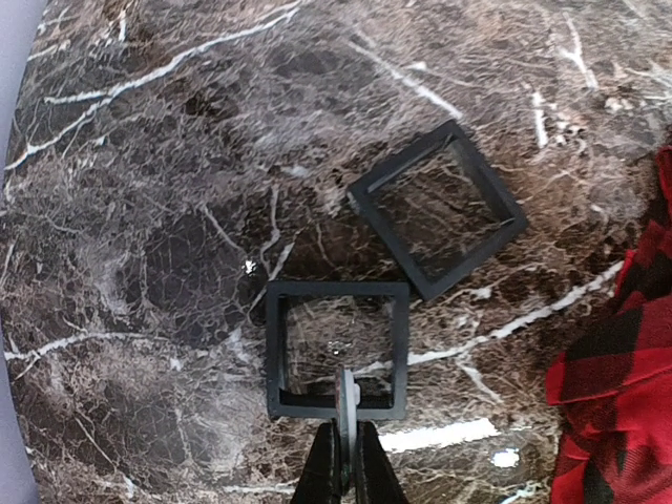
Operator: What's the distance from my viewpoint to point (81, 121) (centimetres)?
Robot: 21.6
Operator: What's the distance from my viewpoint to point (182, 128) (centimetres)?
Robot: 20.6
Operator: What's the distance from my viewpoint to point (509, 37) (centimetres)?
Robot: 19.4
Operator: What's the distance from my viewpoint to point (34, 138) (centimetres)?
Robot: 22.1
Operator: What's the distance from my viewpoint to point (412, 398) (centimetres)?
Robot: 18.0
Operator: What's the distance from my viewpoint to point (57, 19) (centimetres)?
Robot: 23.5
